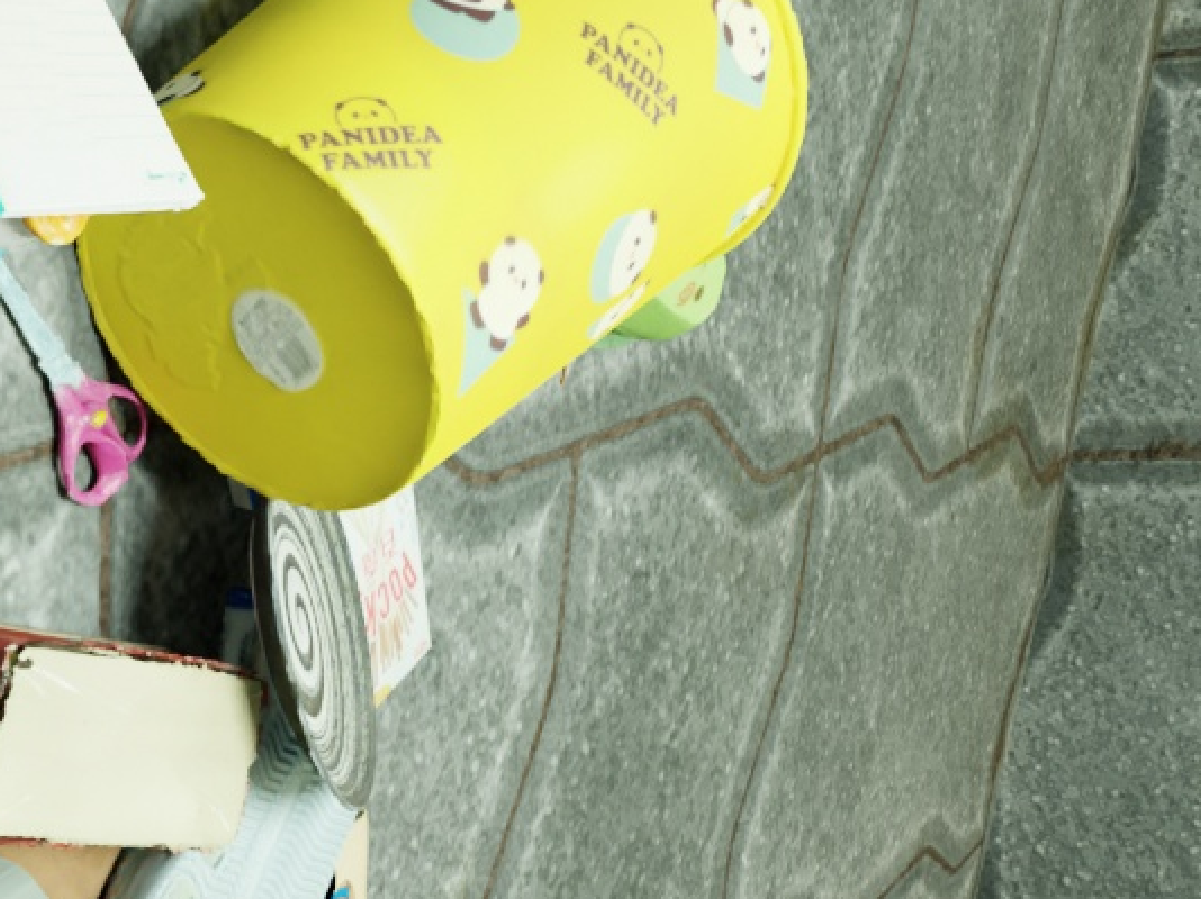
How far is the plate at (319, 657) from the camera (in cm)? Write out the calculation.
Edges: (301, 507), (343, 804)
Physical size ≈ 13.9 cm
Apparent size = √((343 − 301)² + (804 − 507)²) = 300 px
Focal length ≈ 2060 px
Distance = focal length × physical size ÷ apparent size = 2060 × 13.9 ÷ 300 = 95.4 cm
